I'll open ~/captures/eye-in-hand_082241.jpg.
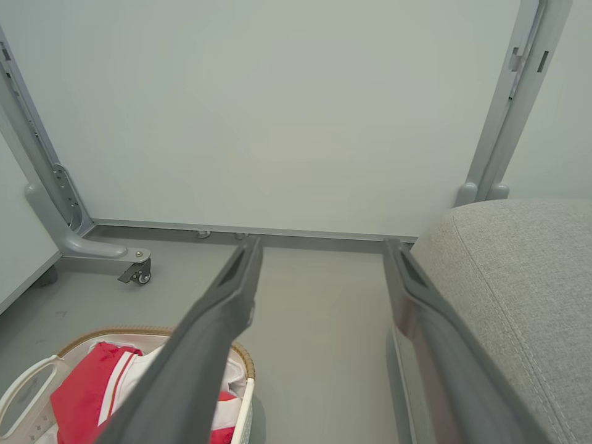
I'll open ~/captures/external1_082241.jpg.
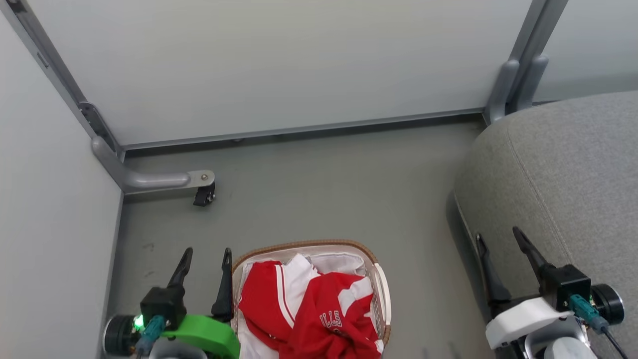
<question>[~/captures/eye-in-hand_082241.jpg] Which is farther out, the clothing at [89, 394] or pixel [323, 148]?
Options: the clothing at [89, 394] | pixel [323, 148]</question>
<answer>pixel [323, 148]</answer>
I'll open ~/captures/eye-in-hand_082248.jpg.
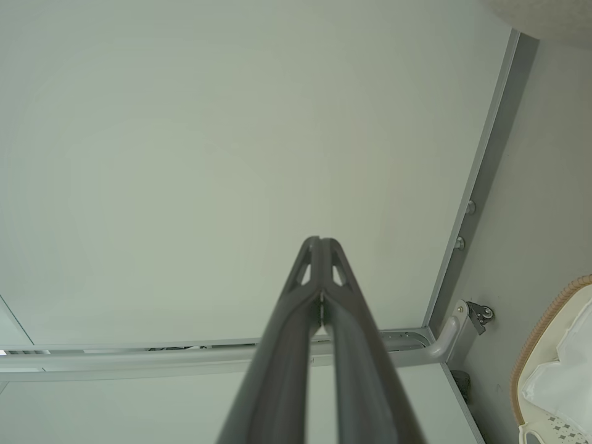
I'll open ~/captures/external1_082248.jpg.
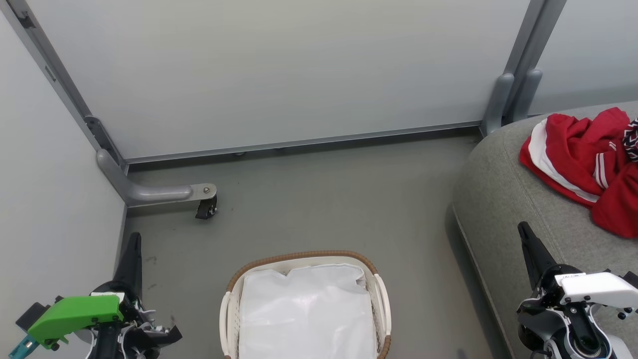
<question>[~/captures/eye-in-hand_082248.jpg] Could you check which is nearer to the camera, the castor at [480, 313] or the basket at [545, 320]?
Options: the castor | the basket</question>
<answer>the basket</answer>
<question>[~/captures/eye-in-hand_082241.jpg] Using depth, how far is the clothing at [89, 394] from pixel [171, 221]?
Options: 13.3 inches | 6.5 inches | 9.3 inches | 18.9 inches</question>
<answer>18.9 inches</answer>
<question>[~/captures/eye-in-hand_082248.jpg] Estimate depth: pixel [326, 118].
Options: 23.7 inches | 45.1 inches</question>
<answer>23.7 inches</answer>
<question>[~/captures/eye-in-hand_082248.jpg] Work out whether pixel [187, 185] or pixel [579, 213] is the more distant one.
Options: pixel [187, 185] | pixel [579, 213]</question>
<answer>pixel [187, 185]</answer>
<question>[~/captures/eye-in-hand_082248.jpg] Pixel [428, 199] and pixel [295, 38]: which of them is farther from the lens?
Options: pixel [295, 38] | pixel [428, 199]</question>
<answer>pixel [428, 199]</answer>
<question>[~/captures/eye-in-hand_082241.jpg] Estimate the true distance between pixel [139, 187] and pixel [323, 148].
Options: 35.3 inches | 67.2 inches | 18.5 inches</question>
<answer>18.5 inches</answer>
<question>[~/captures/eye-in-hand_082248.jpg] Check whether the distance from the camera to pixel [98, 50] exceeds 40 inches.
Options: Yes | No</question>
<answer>No</answer>
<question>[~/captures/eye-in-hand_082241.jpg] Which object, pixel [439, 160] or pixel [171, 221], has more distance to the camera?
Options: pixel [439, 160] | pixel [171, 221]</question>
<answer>pixel [171, 221]</answer>
